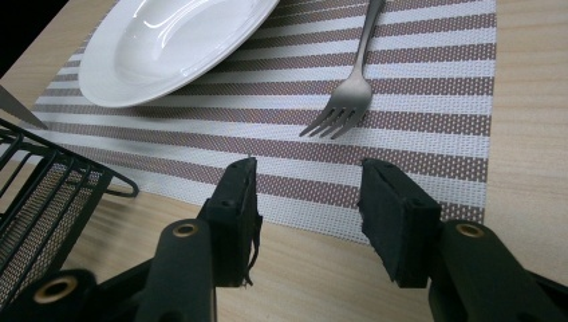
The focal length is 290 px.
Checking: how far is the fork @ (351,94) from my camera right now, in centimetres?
16.5
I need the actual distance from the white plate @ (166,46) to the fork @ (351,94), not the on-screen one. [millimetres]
196
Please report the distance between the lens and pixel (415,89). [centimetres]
15.4
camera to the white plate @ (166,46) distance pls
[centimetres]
27.2
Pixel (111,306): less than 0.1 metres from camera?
yes
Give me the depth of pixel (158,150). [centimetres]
21.3
